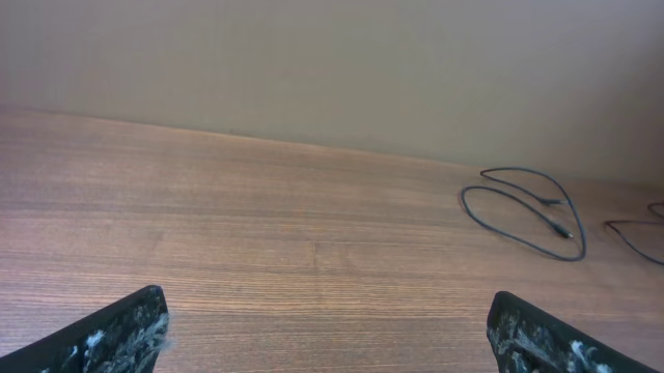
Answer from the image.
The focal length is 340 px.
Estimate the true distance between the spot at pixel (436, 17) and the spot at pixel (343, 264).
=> I get 44.0 cm.
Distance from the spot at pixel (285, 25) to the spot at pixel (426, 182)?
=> Best guess: 34.7 cm.
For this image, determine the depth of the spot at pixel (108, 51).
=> The camera is 51.4 cm from the spot at pixel (108, 51).
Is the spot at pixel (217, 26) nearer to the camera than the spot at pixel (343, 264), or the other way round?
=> That's the spot at pixel (343, 264).
